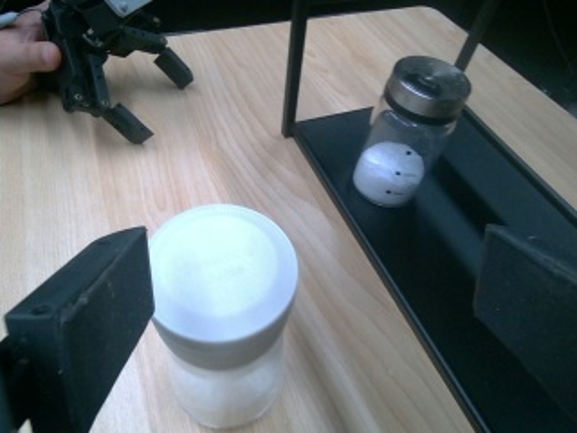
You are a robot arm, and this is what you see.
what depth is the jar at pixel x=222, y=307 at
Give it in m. Approximately 0.128 m
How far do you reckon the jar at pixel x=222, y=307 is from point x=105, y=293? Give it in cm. Approximately 5.9 cm
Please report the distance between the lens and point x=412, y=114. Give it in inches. Approximately 10.5 in
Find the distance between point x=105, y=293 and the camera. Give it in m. Approximately 0.072 m
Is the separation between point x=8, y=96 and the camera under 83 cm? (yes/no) Yes
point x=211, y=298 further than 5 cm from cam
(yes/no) Yes
